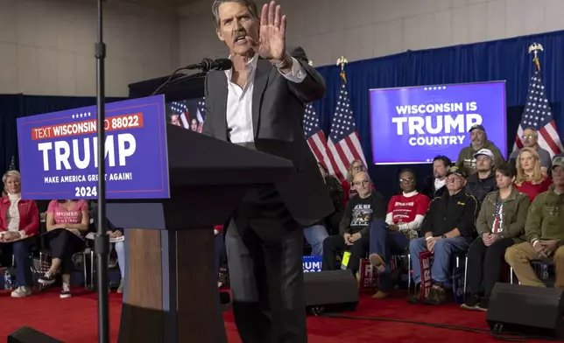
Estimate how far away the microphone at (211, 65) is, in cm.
187.6
